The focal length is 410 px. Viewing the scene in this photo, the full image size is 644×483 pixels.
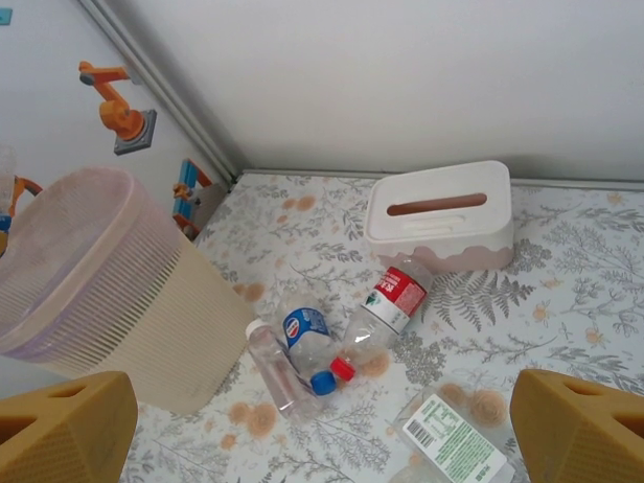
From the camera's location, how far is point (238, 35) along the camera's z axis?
0.699 metres

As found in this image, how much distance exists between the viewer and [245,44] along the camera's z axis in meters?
0.708

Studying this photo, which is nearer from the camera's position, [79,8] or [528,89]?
[528,89]

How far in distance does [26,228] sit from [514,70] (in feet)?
2.286

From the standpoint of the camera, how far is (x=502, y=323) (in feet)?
1.647

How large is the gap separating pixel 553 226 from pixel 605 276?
0.095 m

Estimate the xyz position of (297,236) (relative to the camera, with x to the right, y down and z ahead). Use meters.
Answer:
(-0.045, -0.009, 0.754)

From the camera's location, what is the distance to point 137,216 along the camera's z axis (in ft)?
1.509

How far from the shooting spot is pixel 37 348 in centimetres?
41.0

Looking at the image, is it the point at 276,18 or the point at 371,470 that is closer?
the point at 371,470

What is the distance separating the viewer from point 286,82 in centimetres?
73.5

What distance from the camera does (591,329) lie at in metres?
0.457

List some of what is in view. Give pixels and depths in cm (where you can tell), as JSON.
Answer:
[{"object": "red-label bottle", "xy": [388, 302], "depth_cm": 51.3}, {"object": "green-label bottle", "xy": [456, 446], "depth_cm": 40.7}, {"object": "white-capped clear bottle", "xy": [276, 368]}, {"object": "blue-label bottle", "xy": [307, 342], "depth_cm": 54.4}, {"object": "bin", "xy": [90, 285], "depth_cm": 42.0}]

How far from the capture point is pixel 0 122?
2.119 ft

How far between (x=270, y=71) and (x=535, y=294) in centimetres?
56.1

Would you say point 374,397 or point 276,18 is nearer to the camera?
point 374,397

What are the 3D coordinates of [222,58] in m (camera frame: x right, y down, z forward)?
(-0.186, -0.343, 0.765)

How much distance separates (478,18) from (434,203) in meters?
0.232
